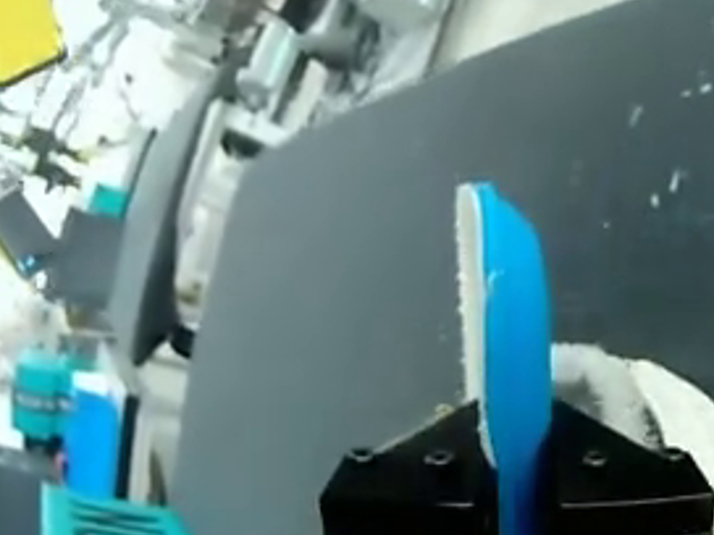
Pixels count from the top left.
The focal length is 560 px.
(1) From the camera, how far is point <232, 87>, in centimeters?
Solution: 123.8
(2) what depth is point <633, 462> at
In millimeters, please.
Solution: 85
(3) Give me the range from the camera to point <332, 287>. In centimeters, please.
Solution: 36.6
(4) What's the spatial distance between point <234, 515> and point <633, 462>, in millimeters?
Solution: 410
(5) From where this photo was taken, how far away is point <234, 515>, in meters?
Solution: 0.424
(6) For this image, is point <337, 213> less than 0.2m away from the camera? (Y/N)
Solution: N.
